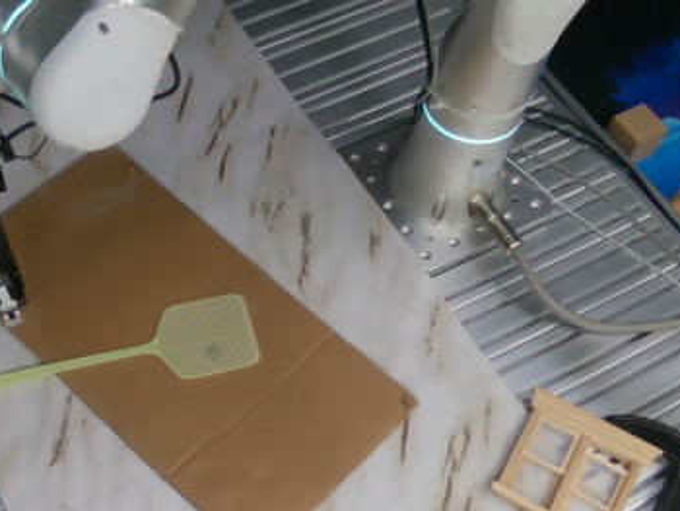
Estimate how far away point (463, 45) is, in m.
0.980
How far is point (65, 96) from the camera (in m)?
0.651
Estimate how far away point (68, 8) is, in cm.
64.5
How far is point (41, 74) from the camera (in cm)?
64.9
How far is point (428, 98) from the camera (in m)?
1.078
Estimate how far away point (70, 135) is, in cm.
68.0
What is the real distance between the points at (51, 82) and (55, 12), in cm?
5.3
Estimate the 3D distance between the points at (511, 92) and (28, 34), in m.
0.580
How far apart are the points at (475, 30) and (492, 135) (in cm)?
15.1
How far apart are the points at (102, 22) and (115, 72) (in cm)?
3.7
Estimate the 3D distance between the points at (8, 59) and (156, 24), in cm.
12.0
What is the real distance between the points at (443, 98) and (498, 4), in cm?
16.2
